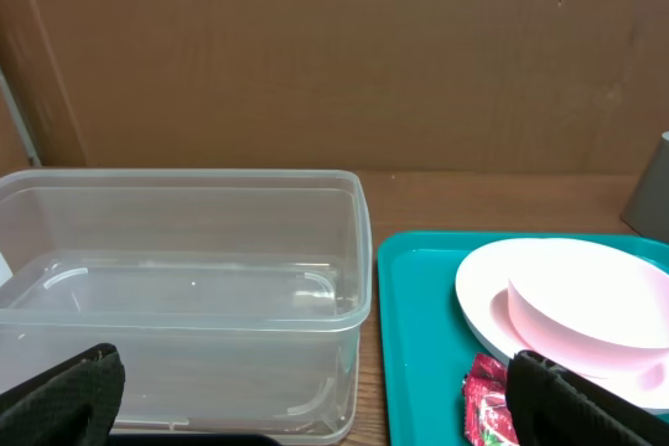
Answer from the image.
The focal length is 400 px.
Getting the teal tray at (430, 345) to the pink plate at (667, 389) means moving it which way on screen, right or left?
right
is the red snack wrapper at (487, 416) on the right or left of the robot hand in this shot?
right
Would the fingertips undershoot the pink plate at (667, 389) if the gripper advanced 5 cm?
yes
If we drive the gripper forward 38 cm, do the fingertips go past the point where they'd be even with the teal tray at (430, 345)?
yes
